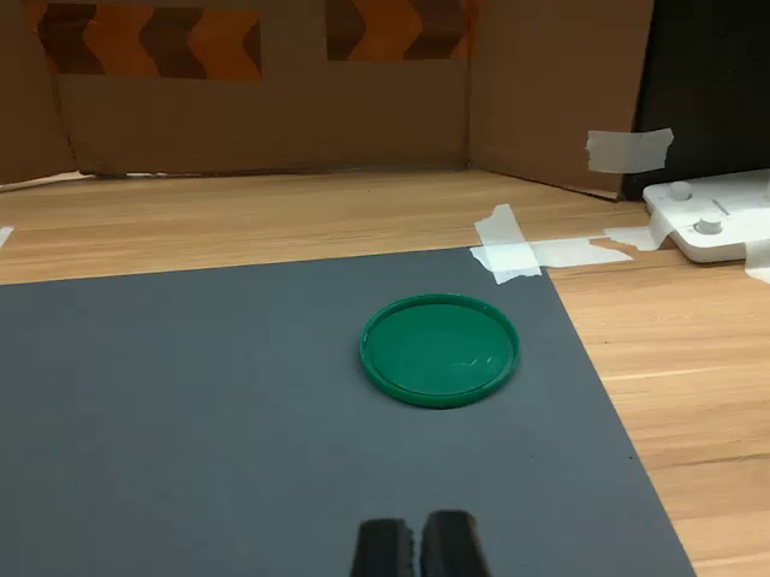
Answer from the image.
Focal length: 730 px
(1) Measure the width of the green lid from the image.
(1) 8.7 cm
(2) 5.0 cm
Solution: 1
